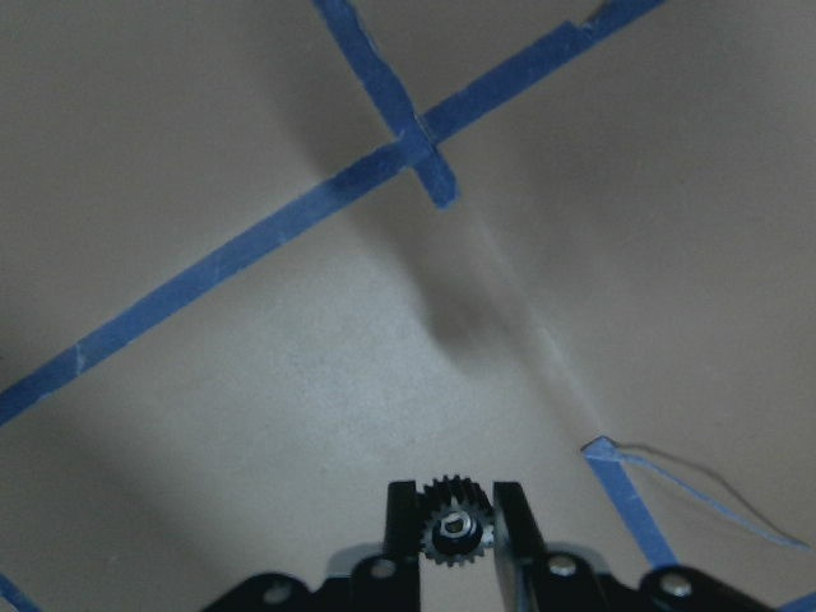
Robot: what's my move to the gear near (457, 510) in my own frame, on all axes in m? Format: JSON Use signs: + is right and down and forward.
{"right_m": 0.000, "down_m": -0.005, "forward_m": -0.005}
